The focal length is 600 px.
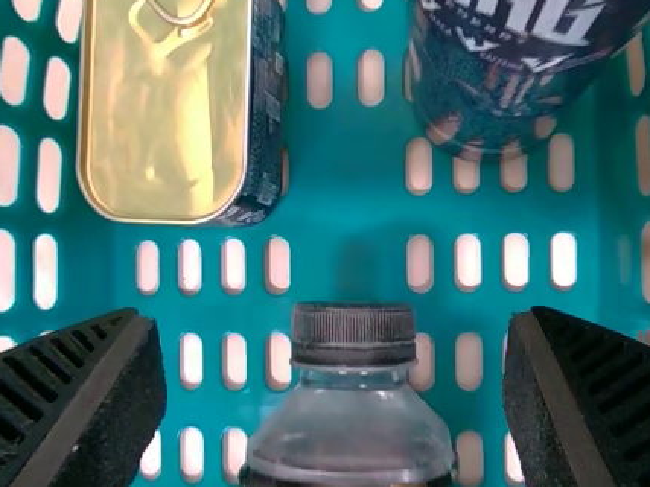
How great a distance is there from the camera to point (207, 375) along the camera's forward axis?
23.8 centimetres

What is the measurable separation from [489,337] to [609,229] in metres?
0.059

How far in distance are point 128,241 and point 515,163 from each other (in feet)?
0.508

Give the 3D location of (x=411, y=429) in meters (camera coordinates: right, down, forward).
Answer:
(0.026, 0.055, 0.172)

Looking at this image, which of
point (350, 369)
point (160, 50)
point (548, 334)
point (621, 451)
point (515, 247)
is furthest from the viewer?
point (515, 247)

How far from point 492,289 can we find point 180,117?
4.94 inches

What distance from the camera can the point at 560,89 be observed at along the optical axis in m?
0.134

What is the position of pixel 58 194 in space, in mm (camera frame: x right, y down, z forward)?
(-94, -17, 220)

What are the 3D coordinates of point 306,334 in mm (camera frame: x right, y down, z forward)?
(-5, 27, 179)

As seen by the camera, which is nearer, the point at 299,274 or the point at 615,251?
the point at 615,251

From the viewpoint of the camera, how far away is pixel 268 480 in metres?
0.165

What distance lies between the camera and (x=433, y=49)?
13.7 cm

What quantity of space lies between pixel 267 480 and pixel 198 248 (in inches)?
4.12

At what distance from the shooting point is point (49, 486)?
7.5 centimetres

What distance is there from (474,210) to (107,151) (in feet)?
0.424

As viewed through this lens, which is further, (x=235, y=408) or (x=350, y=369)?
(x=235, y=408)

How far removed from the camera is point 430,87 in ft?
0.544

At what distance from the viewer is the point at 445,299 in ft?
0.731

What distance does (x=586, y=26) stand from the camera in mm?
99

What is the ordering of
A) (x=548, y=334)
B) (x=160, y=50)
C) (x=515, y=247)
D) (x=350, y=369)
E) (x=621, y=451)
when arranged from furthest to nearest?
(x=515, y=247), (x=160, y=50), (x=350, y=369), (x=548, y=334), (x=621, y=451)

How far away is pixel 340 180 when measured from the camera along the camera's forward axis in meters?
0.232

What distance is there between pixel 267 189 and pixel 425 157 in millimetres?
62

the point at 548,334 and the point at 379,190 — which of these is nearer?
the point at 548,334
